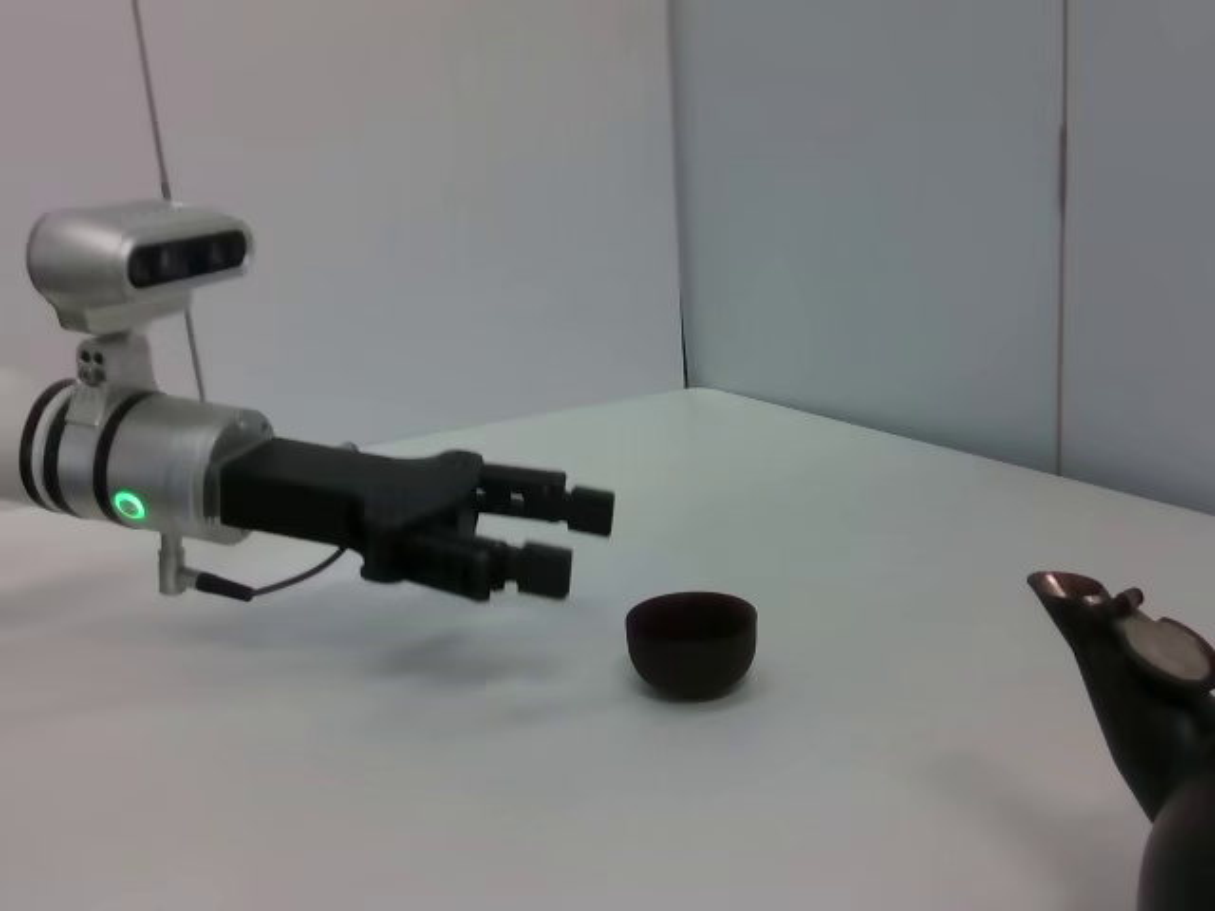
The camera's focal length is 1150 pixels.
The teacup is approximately 4.8 cm in width.
